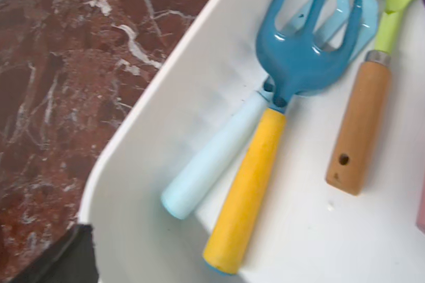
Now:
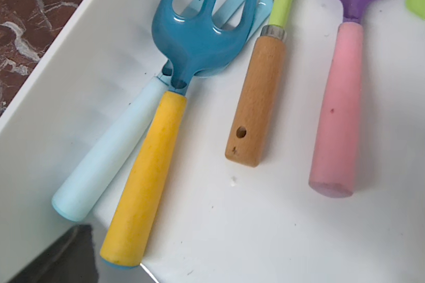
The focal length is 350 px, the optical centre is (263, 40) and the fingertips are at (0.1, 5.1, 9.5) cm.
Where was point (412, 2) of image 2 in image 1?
out of view
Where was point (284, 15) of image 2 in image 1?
[390, 40]
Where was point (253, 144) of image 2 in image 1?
[355, 173]
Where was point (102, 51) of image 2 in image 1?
[210, 63]
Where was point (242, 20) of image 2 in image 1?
[343, 42]
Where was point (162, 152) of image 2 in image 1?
[263, 167]
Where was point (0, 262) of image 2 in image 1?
[119, 246]
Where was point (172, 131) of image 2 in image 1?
[272, 148]
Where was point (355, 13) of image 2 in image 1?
out of view
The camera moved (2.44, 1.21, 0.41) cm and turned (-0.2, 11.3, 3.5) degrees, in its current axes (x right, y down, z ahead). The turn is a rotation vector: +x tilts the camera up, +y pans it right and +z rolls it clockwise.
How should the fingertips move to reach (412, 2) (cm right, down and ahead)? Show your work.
Match in image 1: out of view, so can't triangulate
Depth: about 24.3 cm
Right of the camera: about 10.4 cm
Down from the camera: about -2.4 cm
From the fingertips = (right, down, depth) - fingertips = (10.4, -2.4, 24.3) - (0.1, 5.1, 9.5) = (10.3, -7.5, 14.8) cm
Would closing now pinch that exact spot? no
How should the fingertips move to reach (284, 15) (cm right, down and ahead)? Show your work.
Match in image 1: (390, 40)
Lens distortion: small
Corrected for the turn = (390, 40) rotated by (0.2, -11.3, -3.5) degrees = (316, 33)
Shift in x = 316 - 284 = 32 px
Pixels from centre = 316 - 263 = 53 px
Depth = (focal length * move right - pixels from centre * move ahead) / shift = (350 * 2.44 - 53 * 0.41) / 32 = (854 - 21.73) / 32 = 832.27 / 32 = 26.0 cm
Right of the camera: about 1.6 cm
Down from the camera: about -1.7 cm
From the fingertips = (right, down, depth) - fingertips = (1.6, -1.7, 26.0) - (0.1, 5.1, 9.5) = (1.5, -6.8, 16.5) cm
Would closing now pinch that exact spot? no
